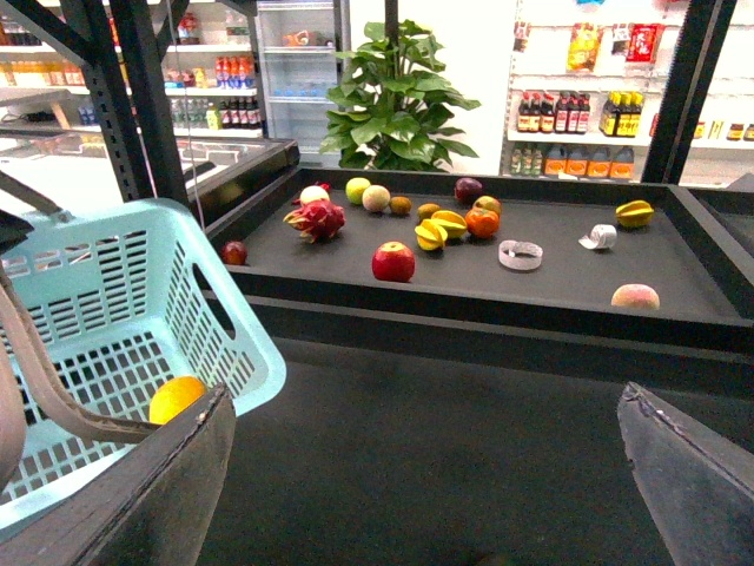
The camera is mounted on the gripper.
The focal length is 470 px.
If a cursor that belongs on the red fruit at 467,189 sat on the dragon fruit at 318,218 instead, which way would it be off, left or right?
Left.

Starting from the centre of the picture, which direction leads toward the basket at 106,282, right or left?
Left.

